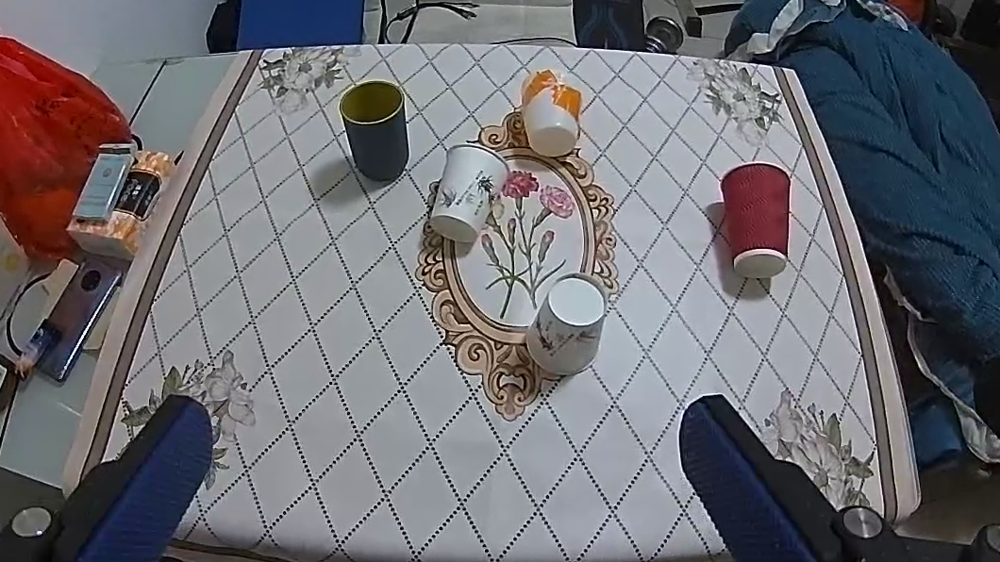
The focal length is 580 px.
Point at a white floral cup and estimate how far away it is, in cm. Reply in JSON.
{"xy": [466, 190], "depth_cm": 61.8}
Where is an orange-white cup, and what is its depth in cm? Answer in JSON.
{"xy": [550, 110], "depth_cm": 67.7}
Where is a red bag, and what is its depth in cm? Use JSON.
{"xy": [13, 117], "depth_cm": 57.8}
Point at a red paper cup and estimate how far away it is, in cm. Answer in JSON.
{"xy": [756, 218], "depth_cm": 57.6}
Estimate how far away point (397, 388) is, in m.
0.56
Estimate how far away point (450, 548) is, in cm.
46.1
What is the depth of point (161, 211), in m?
0.69
